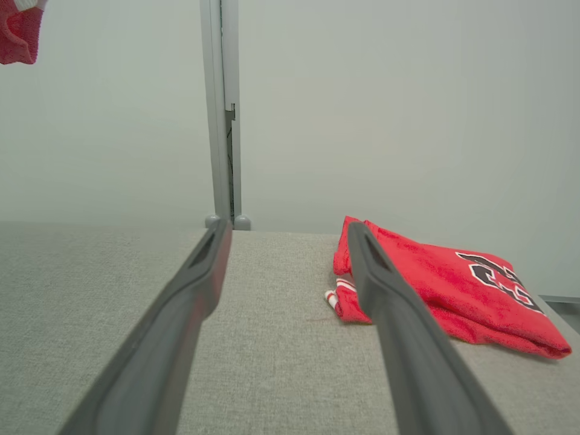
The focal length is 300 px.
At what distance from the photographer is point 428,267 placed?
30.9 cm

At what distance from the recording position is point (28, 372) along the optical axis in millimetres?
204

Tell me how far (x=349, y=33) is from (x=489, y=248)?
23.57 inches

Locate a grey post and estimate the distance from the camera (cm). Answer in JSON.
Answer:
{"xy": [222, 121], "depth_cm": 61.8}

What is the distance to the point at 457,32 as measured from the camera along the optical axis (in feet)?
1.72

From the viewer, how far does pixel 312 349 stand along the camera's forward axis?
9.38 inches

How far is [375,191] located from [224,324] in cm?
50.9

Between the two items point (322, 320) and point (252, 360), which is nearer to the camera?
point (252, 360)

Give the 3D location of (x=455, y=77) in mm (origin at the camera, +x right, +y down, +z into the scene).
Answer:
(321, -273, 557)

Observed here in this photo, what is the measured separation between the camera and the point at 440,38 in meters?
0.53

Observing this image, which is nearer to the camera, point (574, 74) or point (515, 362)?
point (515, 362)

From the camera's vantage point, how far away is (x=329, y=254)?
373mm

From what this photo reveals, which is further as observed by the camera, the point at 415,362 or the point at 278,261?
the point at 278,261

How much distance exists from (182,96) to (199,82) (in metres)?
0.05

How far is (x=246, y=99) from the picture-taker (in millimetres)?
593

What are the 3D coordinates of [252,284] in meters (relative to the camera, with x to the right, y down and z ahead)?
(-0.039, 0.069, 0.305)

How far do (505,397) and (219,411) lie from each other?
0.678 ft

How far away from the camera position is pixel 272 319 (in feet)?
0.86
